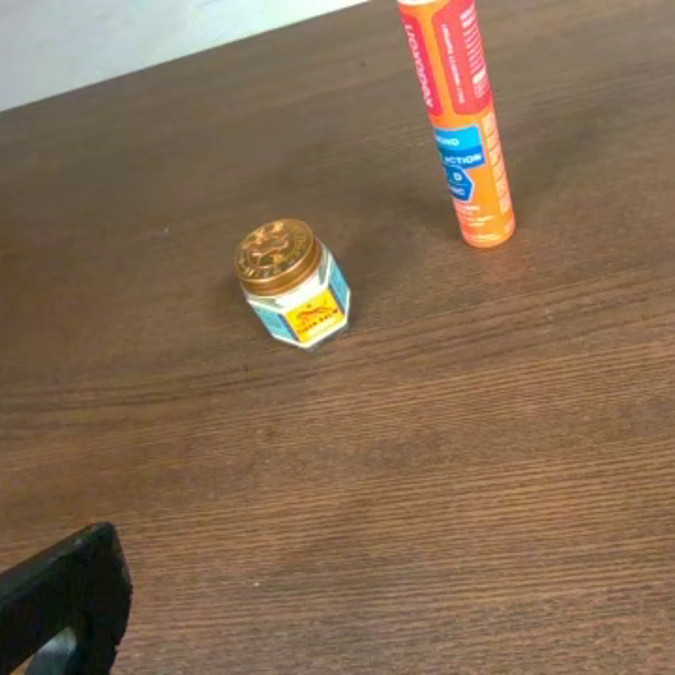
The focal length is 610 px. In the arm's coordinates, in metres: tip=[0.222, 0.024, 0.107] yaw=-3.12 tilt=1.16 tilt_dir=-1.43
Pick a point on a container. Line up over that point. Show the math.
Container: pixel (452, 81)
Going straight down, the gripper lands: below the picture
Error right in the picture ≈ 0.001 m
Error up in the picture ≈ 0.195 m
Picture right, in the arm's axes = (cos(yaw), sin(yaw)) = (cos(-3.12), sin(-3.12)) = (-1.000, -0.022)
Picture up, in the arm's axes = (-sin(yaw), cos(yaw)) = (0.022, -1.000)
Move = error right · picture right + error up · picture up = 0.001 · (-1.000, -0.022) + 0.195 · (0.022, -1.000) = (0.003, -0.195) m
Target = tip + move = (0.222, 0.024) + (0.003, -0.195) = (0.225, -0.171) m
Distance to move = √(0.003² + (-0.195)²) = 0.195 m
Lined up already (within 0.02 m)? 0.195 ≥ 0.02, so no
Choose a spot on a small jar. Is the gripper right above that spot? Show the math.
Small jar: pixel (289, 274)
Going straight down, the gripper lands: below the picture
Error right in the picture ≈ -0.081 m
Error up in the picture ≈ 0.153 m
Picture right, in the arm's axes = (cos(yaw), sin(yaw)) = (cos(-3.12), sin(-3.12)) = (-1.000, -0.022)
Picture up, in the arm's axes = (-sin(yaw), cos(yaw)) = (0.022, -1.000)
Move = error right · picture right + error up · picture up = -0.081 · (-1.000, -0.022) + 0.153 · (0.022, -1.000) = (0.084, -0.151) m
Target = tip + move = (0.222, 0.024) + (0.084, -0.151) = (0.306, -0.127) m
Distance to move = √(0.084² + (-0.151)²) = 0.173 m
Lined up (within 0.02 m)? 0.173 ≥ 0.02, so no
